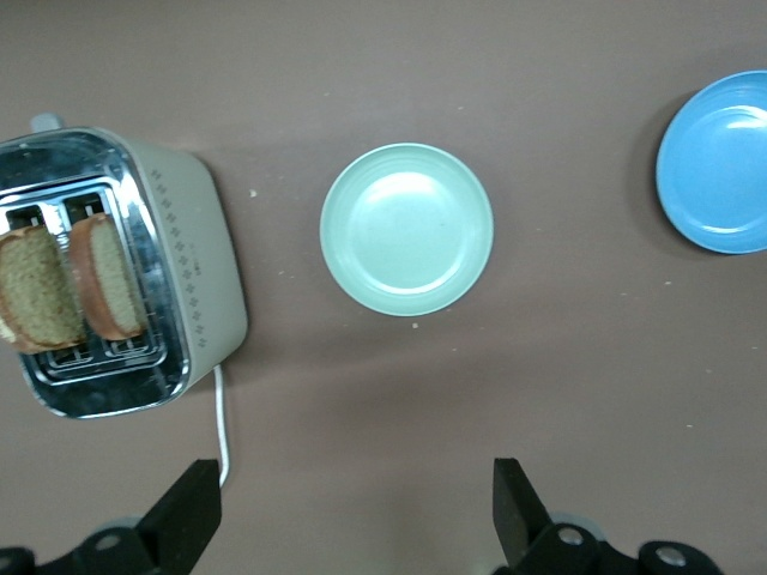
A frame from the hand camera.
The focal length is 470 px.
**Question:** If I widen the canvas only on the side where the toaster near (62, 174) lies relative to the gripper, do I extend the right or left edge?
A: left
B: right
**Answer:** A

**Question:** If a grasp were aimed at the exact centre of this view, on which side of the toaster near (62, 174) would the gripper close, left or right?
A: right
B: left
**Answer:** A

